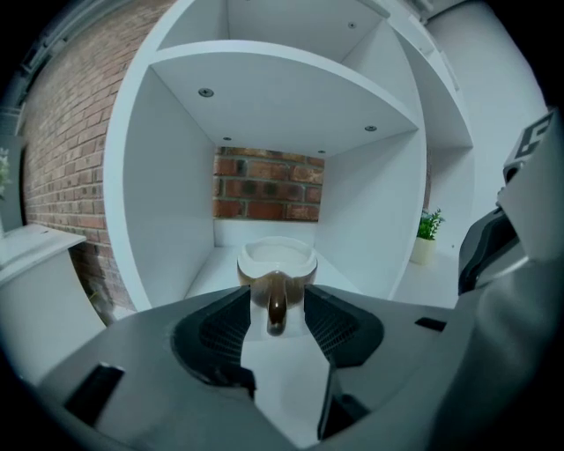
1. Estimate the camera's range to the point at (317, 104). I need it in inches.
around 4.1 inches
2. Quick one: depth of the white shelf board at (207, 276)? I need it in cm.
around 18.7 centimetres
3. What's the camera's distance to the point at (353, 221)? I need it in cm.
around 20.4 centimetres
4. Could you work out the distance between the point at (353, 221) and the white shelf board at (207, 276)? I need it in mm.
around 252 millimetres
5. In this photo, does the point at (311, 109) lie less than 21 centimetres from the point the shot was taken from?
yes
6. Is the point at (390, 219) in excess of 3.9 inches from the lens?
yes
